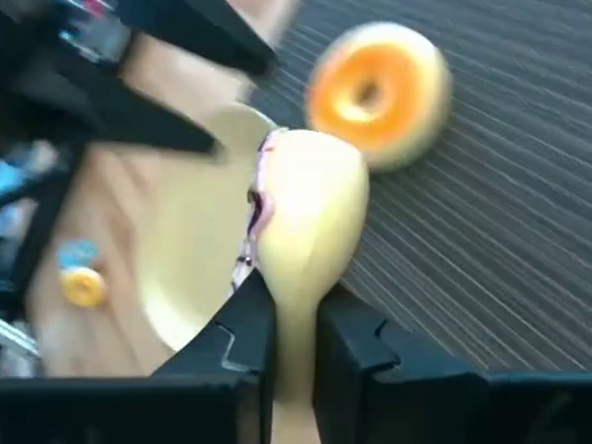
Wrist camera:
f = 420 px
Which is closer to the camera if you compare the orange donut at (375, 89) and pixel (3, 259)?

That's the orange donut at (375, 89).

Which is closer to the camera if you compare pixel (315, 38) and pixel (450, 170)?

That's pixel (450, 170).

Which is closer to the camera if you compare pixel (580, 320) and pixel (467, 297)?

That's pixel (580, 320).

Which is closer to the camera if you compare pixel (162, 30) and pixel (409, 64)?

That's pixel (162, 30).

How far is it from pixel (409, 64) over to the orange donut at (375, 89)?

I'd say 2.4 cm.

